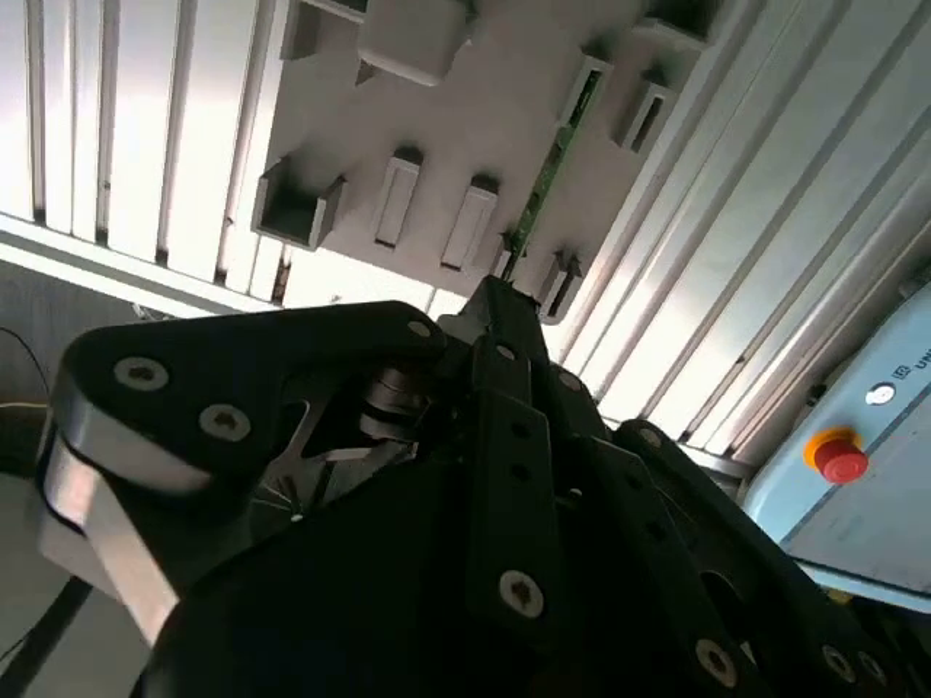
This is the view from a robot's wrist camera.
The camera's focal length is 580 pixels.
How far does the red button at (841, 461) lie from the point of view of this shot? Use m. 0.371 meters.
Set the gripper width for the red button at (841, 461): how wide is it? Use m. Probably around 0.031 meters.
